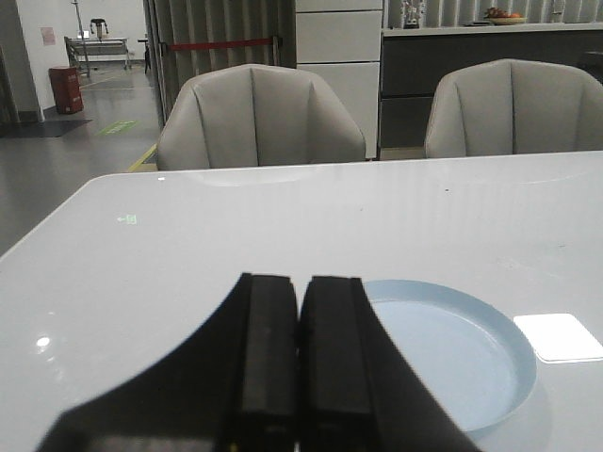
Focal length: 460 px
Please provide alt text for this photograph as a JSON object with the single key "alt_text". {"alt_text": "A robot gripper above a white table with a pale blue round dish and a small white square, with two upholstered chairs behind."}
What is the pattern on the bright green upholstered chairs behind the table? The upholstered chairs behind the table are not bright green but a plain beige-grey, with vertical seams on their backs.
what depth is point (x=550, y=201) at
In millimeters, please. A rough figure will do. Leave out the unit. 688
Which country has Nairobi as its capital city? Nairobi is the capital city of Kenya.
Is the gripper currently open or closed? The gripper appears to be closed, as its two dark fingers are nearly touching.
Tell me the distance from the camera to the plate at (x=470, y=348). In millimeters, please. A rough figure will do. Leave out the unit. 391
